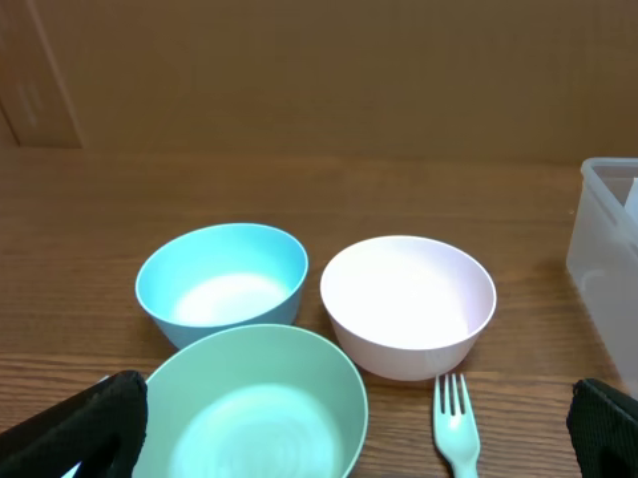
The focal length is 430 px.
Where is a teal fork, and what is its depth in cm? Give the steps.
Position in the image: (456, 430)
Endpoints: (433, 426), (476, 426)
Size in the image = 476 - 433 = 43 px
True size ≈ 2.4 cm
Depth = focal length · true size / size in the image = 430 · 2.4 / 43 = 24.0 cm
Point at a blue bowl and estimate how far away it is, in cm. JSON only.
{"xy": [219, 280], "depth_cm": 36.0}
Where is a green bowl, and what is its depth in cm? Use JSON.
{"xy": [258, 406], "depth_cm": 26.2}
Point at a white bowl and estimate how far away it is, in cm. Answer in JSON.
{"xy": [408, 291], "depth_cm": 34.5}
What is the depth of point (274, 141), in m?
0.593
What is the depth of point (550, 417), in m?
0.264
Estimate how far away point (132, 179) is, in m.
0.535
